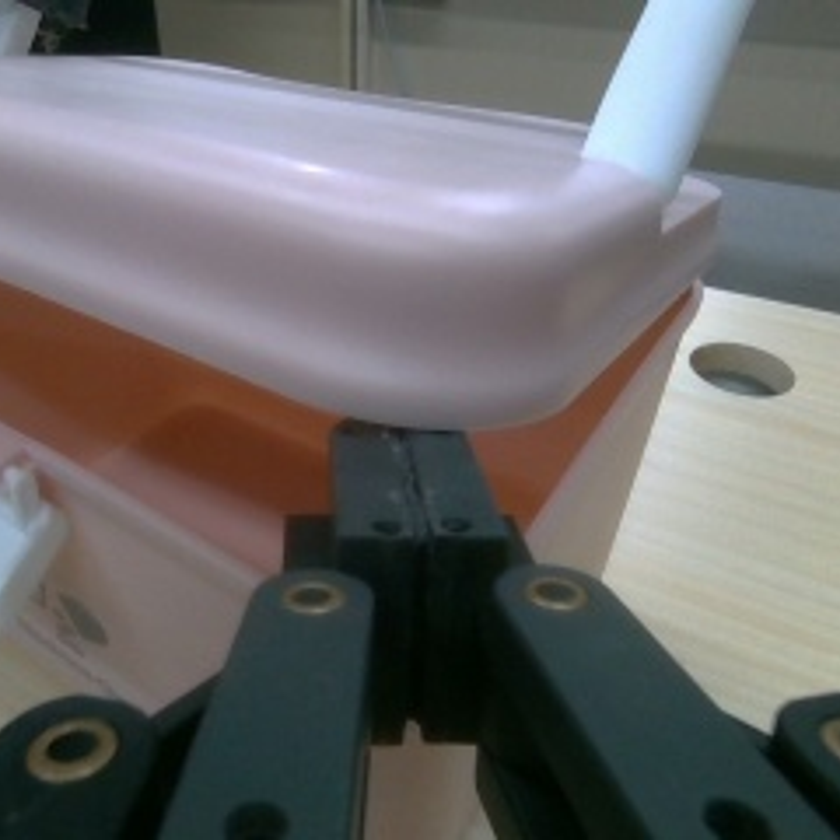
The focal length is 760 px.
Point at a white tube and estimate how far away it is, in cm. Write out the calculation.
Position in the image: (673, 61)
Edges: (622, 63), (712, 101)
Size in the image = sqrt((712 - 622)**2 + (101 - 63)**2) = 98 px
True size ~ 1.7 cm
Depth = focal length * true size / size in the image = 760 * 1.7 / 98 = 13.2 cm
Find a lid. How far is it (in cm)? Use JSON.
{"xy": [379, 253], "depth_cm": 8.8}
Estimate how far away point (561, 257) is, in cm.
8.9
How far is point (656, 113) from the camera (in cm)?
13.2
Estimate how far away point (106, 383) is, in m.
0.322
